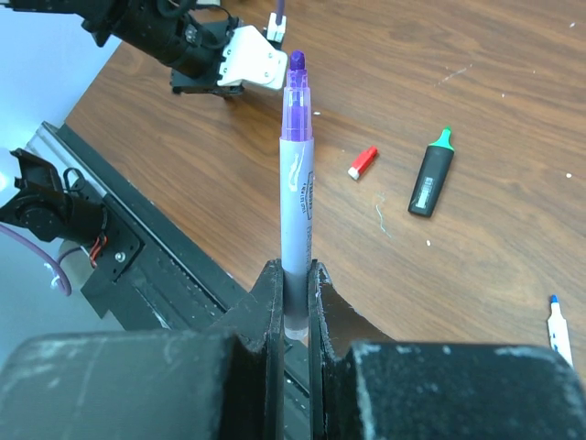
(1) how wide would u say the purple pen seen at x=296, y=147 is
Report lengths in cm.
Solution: 1.1
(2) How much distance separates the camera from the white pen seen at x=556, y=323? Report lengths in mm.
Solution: 300
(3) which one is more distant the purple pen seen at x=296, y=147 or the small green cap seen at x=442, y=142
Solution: small green cap
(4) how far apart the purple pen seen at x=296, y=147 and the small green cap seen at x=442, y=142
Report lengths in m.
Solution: 0.304
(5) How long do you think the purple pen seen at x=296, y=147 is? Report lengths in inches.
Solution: 3.9
